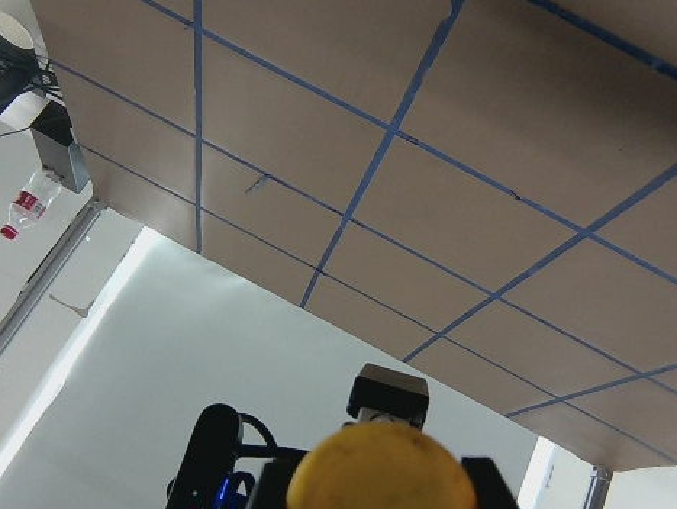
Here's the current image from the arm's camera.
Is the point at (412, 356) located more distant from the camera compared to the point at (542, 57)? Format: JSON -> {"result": true}
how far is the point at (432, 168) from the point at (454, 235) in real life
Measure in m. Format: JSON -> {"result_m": 0.140}
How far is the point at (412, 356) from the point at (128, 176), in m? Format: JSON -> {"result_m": 0.653}
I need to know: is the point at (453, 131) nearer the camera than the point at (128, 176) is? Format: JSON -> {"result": true}
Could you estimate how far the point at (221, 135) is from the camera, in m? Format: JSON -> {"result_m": 0.914}
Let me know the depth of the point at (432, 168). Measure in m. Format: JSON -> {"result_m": 0.771}
